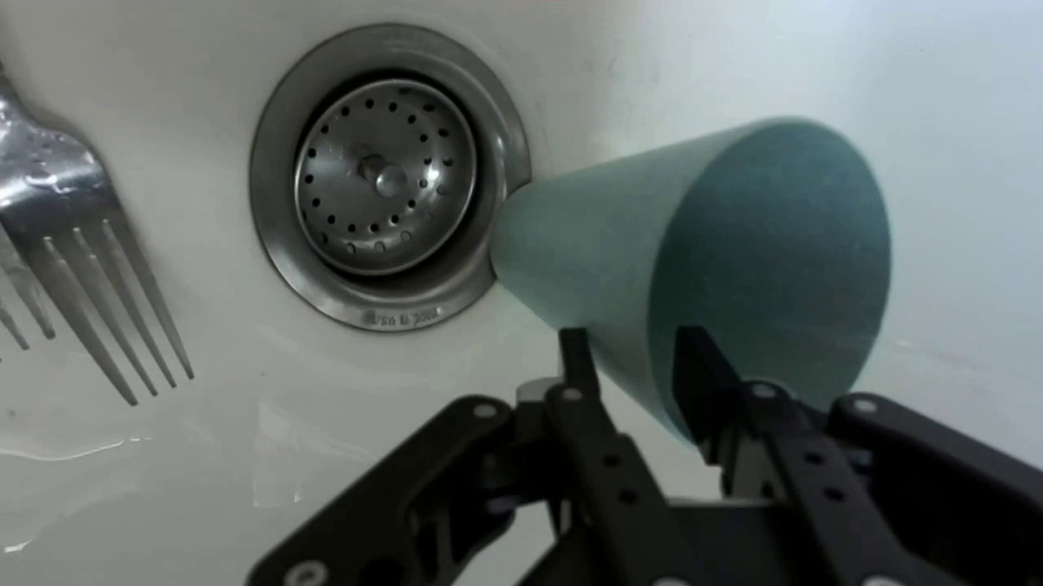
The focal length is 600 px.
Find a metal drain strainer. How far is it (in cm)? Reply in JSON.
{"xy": [385, 159], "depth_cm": 23.0}
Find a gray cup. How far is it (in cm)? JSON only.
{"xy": [606, 241], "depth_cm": 15.3}
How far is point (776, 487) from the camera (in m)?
0.095
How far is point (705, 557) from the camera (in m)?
0.084
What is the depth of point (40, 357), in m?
0.160
